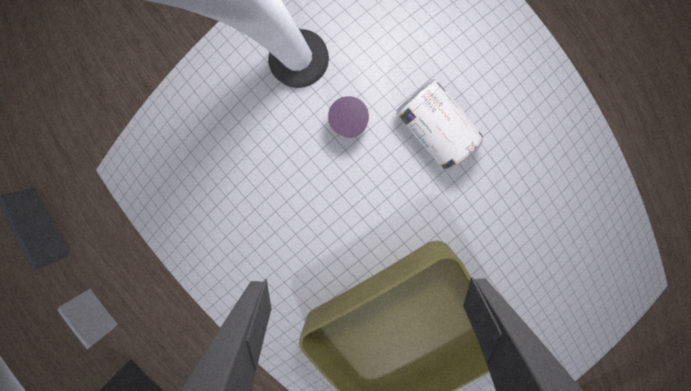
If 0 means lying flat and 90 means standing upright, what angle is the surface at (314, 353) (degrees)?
90
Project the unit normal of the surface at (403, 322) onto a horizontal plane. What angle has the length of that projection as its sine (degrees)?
0
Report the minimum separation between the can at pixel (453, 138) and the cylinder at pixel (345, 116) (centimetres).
4
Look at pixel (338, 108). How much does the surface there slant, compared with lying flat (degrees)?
0
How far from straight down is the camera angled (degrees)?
9
